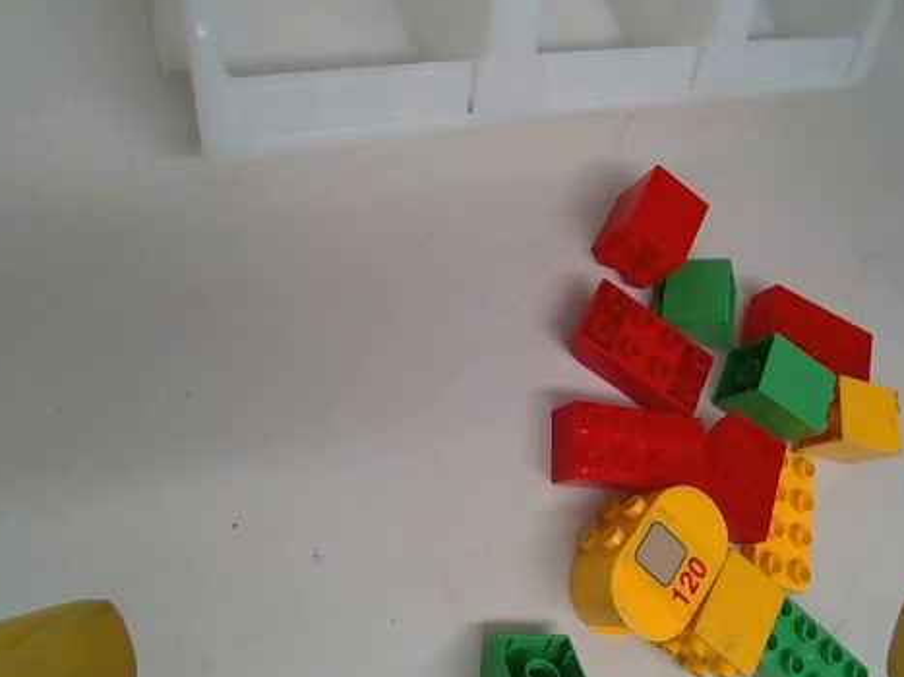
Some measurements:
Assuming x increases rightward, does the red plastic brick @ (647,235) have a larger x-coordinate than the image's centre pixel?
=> Yes
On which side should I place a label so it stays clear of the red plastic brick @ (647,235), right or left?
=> Left
